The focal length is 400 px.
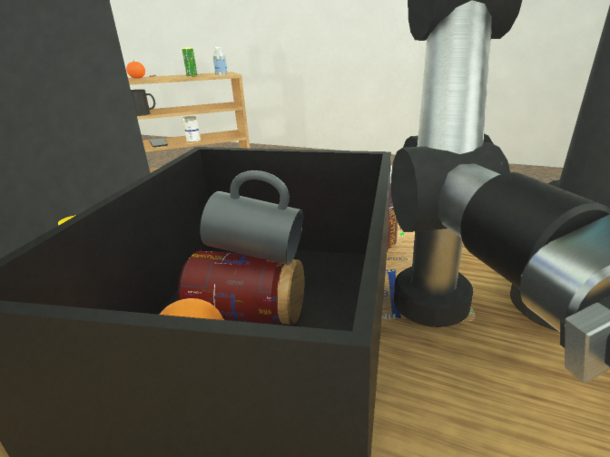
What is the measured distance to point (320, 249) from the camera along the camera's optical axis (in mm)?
656

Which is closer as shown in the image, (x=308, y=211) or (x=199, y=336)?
(x=199, y=336)

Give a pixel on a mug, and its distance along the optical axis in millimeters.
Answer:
(252, 222), 438 millimeters

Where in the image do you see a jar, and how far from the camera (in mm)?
[244, 286], 459 mm

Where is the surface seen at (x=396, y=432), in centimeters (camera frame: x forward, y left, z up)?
(36.0, -8.3, -18.6)

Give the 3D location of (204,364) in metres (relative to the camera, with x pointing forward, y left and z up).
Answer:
(0.257, 0.062, -0.085)

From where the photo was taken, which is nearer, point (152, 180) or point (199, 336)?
point (199, 336)

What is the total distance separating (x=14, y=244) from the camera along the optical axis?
0.755m

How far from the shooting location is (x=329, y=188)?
1.982 feet

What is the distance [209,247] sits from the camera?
0.672 m

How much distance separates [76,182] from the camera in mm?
836

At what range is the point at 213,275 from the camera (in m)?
0.471

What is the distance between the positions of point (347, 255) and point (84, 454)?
1.363 feet

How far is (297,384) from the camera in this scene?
24.8 centimetres

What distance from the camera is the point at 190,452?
0.304 meters

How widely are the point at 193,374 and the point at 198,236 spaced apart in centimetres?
39.0

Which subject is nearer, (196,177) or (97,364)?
(97,364)

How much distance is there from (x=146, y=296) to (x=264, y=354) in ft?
1.050

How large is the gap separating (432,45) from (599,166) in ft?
0.711
